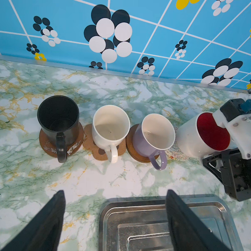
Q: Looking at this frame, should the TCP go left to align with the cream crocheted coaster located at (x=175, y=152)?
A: Nope
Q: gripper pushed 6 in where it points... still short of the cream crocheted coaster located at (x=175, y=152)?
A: Yep
